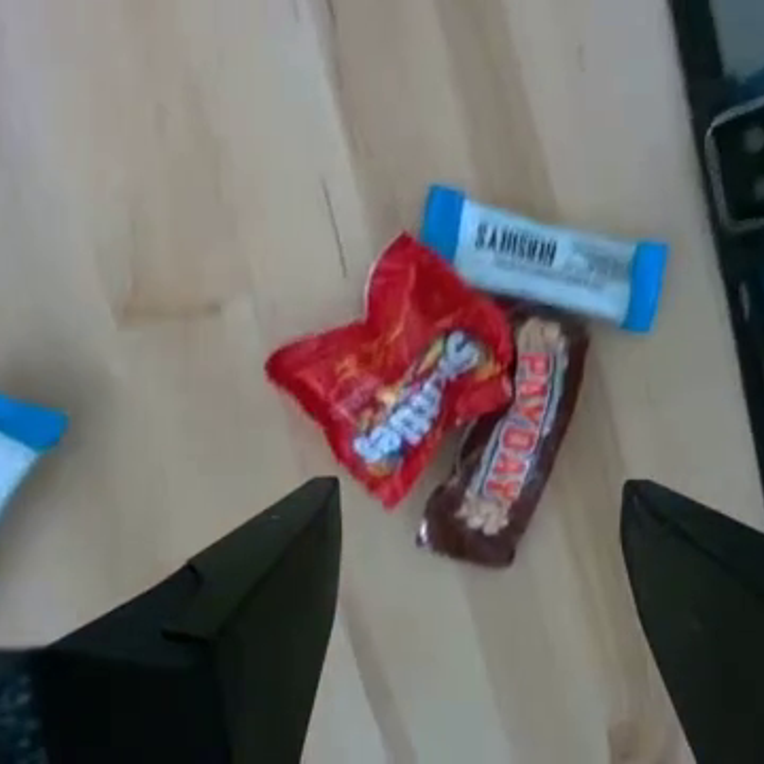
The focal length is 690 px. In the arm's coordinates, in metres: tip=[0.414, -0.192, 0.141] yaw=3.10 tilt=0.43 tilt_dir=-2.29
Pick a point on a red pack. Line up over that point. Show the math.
Red pack: pixel (395, 378)
Where the gripper would land: (349, 438)
Error right in the picture ≈ 0.014 m
Error up in the picture ≈ 0.021 m
Picture right, in the arm's axes = (cos(yaw), sin(yaw)) = (cos(3.10), sin(3.10)) = (-0.999, 0.042)
Picture up, in the arm's axes = (-sin(yaw), cos(yaw)) = (-0.042, -0.999)
Move = error right × picture right + error up × picture up = 0.014 × (-0.999, 0.042) + 0.021 × (-0.042, -0.999) = (-0.015, -0.020) m
Goal = tip + move = (0.414, -0.192) + (-0.015, -0.020) = (0.399, -0.212) m
Length of the move = √((-0.015)² + (-0.020)²) = 0.025 m
Lined up before moving (within 0.02 m)? 0.025 ≥ 0.02, so no
